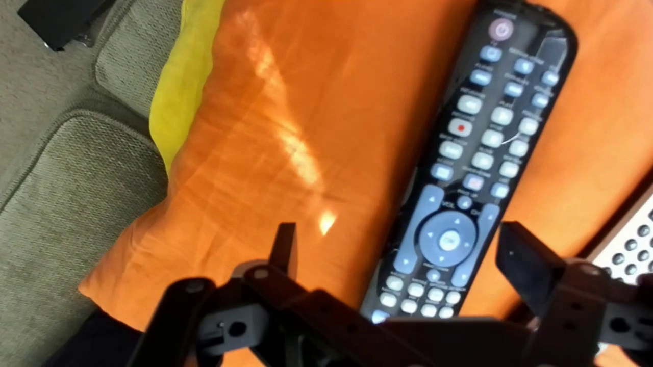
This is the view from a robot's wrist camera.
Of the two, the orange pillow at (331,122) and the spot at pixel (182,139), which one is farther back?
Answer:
The farther one is the spot at pixel (182,139).
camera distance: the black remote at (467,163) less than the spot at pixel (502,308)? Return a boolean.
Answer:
true
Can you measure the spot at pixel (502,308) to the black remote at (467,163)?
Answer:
They're about 9.7 cm apart.
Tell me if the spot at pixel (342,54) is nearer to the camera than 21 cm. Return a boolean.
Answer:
true
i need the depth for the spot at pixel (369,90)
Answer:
About 16.8 cm.
